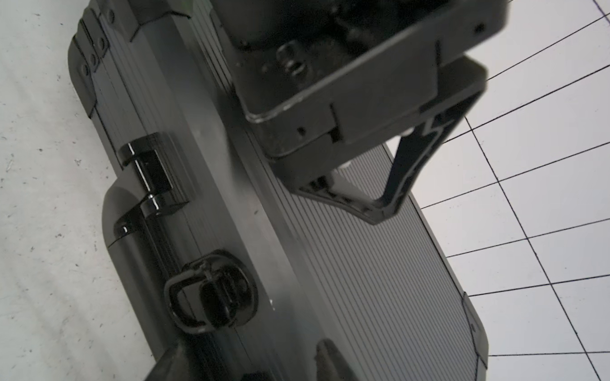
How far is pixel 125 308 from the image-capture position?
160mm

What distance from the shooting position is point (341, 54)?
3.35 inches

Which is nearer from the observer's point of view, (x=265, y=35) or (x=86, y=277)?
(x=265, y=35)

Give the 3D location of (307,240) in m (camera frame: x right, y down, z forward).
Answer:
(0.000, 0.022, 0.146)

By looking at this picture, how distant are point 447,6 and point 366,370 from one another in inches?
5.45

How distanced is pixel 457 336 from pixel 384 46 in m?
0.228

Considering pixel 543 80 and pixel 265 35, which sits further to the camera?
pixel 543 80

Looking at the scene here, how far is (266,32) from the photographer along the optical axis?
3.62 inches

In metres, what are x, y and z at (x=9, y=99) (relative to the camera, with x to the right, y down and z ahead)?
(-0.171, -0.049, 0.147)

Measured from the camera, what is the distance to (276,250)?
0.128 m

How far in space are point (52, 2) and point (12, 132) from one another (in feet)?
0.358

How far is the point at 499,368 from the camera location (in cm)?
49.0

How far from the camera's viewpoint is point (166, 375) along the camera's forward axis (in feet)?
0.231

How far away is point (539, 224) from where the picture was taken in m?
0.469

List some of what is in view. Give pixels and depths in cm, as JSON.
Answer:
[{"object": "latch", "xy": [212, 295], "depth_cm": 12.5}]

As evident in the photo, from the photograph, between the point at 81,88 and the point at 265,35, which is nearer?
the point at 265,35

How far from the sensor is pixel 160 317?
146mm
